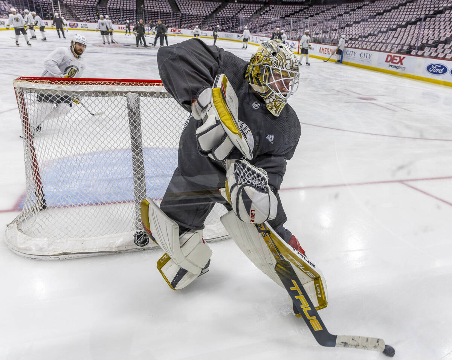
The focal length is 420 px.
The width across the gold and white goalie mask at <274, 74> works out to 0.8 feet.
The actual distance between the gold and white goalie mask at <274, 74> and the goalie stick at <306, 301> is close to 3.8 feet.
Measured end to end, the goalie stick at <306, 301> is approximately 4.4 feet.
